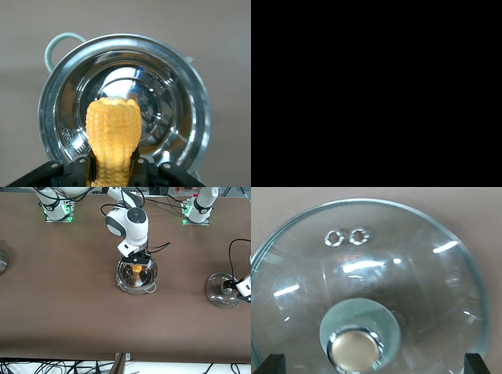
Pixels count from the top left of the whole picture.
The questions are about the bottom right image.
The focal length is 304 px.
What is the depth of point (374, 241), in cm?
27.6
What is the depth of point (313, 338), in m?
0.294
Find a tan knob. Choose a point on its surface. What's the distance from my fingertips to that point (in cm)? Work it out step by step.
Where the fingertips would meet: at (375, 360), depth ≈ 16.4 cm
Tan knob: at (355, 351), depth ≈ 23.8 cm
Forward = object depth − fingertip depth = 23.8 − 16.4 = 7.4 cm
Right of the fingertips ≈ -2.1 cm
Down from the fingertips ≈ 2.0 cm
Distance = √(forward² + right² + down²) = √(7.4² + (-2.1)² + 2.0²) = 7.9 cm
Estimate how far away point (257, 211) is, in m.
0.273
